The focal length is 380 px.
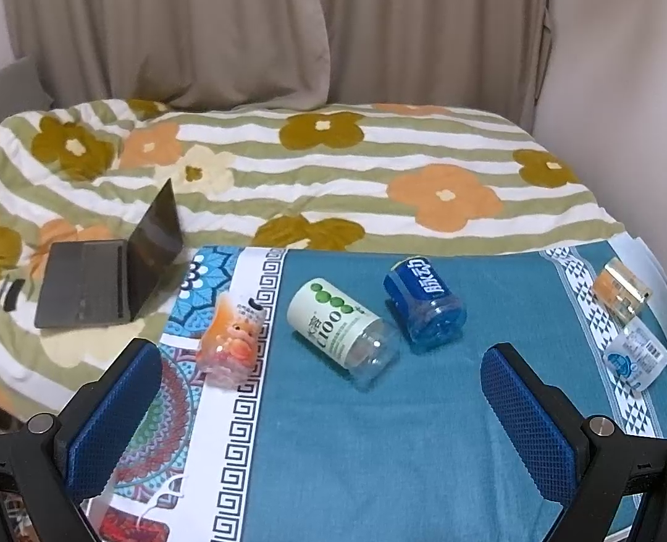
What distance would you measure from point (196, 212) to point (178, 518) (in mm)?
745

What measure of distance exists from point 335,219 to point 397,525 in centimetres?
69.1

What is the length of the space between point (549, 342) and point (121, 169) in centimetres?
119.6

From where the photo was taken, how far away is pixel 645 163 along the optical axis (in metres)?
0.811

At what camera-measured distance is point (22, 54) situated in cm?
99.2

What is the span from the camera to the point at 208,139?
43.87 inches

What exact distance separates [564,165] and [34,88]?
200.6cm

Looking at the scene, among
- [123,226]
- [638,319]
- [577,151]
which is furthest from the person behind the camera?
[577,151]

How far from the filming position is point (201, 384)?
0.379 m

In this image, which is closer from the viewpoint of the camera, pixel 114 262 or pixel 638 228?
pixel 114 262

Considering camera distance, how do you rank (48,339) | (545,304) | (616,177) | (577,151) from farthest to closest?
1. (577,151)
2. (616,177)
3. (48,339)
4. (545,304)

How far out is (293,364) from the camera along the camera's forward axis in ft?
1.322

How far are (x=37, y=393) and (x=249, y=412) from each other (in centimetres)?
57.4

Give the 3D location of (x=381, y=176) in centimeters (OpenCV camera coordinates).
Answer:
(12.8, -24.9, 98.6)

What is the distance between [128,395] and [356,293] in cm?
39.3

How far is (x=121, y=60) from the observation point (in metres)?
1.172

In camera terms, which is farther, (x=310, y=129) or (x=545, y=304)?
(x=310, y=129)

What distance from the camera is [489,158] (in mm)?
1064

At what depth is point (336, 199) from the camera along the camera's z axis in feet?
3.026

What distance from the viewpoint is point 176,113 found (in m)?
1.241

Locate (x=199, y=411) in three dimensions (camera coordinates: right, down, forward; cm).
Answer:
(-13.5, 14.7, 35.7)

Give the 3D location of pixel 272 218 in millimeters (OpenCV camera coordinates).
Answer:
(-145, -123, 886)

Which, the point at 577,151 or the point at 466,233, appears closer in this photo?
the point at 466,233
